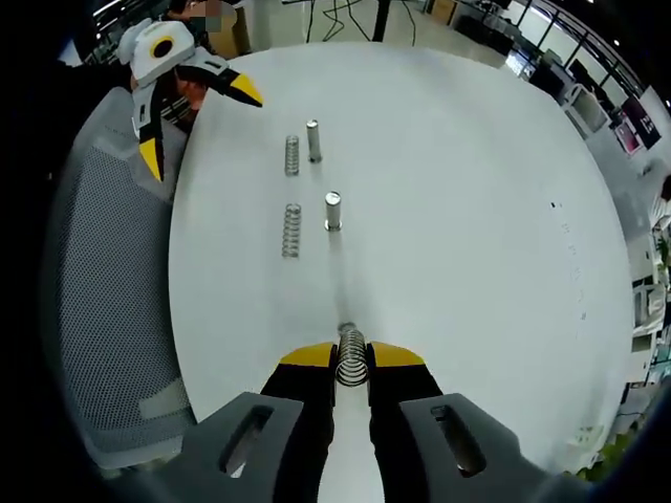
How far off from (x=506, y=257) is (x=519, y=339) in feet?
0.351

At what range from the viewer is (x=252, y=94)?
0.602ft

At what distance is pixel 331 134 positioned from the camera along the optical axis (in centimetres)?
26.0

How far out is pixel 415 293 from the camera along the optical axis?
8.14 inches

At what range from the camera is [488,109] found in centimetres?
31.5

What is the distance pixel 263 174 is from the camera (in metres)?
0.238

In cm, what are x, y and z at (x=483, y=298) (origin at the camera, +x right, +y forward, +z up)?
(15.7, 20.8, -5.6)

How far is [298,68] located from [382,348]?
45.7 cm

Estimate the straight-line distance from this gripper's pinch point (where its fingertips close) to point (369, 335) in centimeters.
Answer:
7.4

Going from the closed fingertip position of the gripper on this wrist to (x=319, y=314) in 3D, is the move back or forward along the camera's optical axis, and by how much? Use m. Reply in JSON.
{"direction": "forward", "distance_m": 0.072}

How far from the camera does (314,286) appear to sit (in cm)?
20.5

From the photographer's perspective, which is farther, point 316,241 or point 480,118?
point 480,118

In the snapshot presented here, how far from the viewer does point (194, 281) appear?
198 mm

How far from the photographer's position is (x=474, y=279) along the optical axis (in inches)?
8.41

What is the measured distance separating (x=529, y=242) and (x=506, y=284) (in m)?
0.086

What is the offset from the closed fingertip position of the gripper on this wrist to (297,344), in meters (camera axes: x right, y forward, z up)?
(-0.047, 0.063, -0.027)

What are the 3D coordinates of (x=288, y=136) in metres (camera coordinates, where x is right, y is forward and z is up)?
(-0.071, 0.255, 0.143)

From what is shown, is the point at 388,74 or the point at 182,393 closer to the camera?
the point at 182,393

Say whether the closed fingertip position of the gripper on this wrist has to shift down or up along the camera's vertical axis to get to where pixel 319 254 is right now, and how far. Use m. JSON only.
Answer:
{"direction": "up", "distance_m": 0.056}

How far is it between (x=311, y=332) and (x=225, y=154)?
24.5 cm

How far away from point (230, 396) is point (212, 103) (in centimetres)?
44.4

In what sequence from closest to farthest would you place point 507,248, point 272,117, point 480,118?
point 507,248
point 272,117
point 480,118

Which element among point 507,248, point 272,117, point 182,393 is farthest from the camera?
point 272,117

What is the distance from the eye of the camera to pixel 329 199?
0.167 meters

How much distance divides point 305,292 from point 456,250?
16.6cm

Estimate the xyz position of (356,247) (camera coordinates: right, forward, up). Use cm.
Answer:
(1.3, 21.8, 0.0)

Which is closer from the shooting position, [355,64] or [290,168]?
[290,168]
